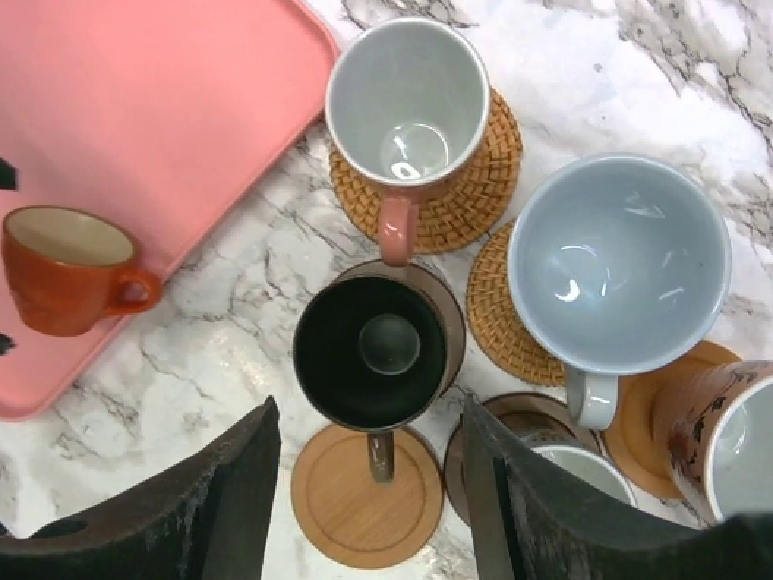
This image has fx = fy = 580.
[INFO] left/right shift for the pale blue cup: right 11.4 cm
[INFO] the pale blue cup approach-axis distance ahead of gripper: 12.3 cm
